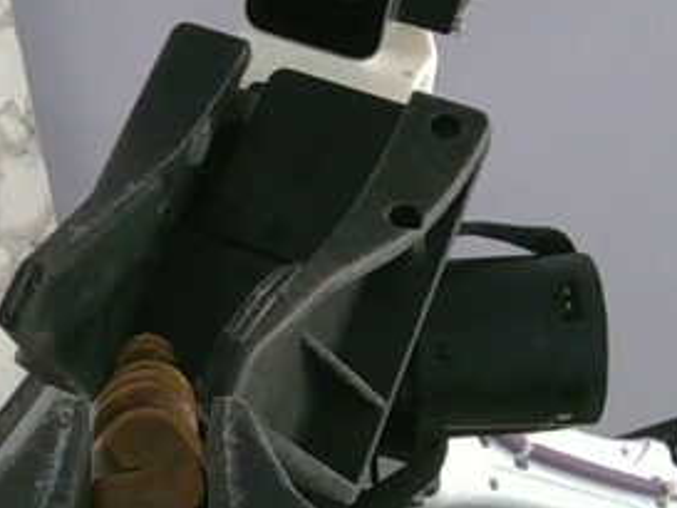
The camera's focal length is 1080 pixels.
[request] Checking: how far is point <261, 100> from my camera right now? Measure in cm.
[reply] Approx. 28.5 cm
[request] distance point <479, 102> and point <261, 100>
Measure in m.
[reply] Approx. 0.585 m
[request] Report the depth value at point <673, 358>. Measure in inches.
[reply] Approx. 36.0 in
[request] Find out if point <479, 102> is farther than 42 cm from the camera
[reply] Yes
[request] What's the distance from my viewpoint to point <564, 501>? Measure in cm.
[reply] Approx. 47.1 cm
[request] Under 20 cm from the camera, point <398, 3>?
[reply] No
